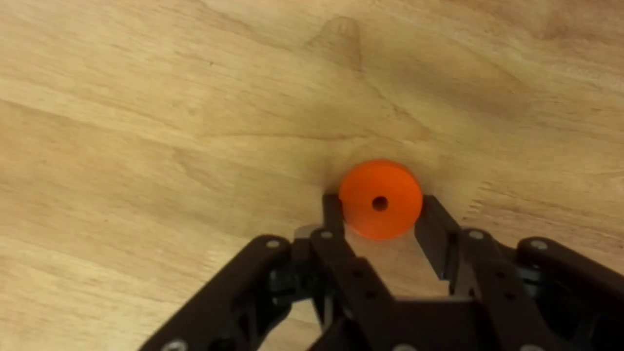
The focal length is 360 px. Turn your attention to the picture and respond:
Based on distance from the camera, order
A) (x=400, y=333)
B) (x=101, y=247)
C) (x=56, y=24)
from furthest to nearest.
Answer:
(x=101, y=247) → (x=56, y=24) → (x=400, y=333)

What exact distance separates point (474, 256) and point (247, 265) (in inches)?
2.70

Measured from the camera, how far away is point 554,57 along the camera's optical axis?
0.486 ft

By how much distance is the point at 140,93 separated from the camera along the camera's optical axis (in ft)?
0.482

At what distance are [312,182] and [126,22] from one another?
0.098 meters

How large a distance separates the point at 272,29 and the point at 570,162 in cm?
14.6

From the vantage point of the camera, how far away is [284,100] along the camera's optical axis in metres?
0.150

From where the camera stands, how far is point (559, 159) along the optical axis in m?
0.165

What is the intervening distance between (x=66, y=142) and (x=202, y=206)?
62 mm

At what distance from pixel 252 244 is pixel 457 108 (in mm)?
103

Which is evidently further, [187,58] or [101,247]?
[101,247]

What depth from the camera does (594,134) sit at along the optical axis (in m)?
0.161

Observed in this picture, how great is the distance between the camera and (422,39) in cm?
14.4

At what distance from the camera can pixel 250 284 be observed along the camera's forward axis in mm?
98

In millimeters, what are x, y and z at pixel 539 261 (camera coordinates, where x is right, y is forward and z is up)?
(71, 112, -26)

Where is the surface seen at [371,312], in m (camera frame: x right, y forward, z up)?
(0.013, 0.081, -0.031)

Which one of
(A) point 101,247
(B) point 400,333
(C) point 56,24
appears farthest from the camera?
(A) point 101,247

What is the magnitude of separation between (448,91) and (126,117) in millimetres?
136

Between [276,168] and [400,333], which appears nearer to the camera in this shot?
[400,333]

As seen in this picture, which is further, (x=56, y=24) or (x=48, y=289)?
(x=48, y=289)

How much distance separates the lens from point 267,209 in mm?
167

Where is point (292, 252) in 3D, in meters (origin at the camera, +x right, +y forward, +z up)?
(-0.007, 0.122, -0.026)

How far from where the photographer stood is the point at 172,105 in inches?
5.87
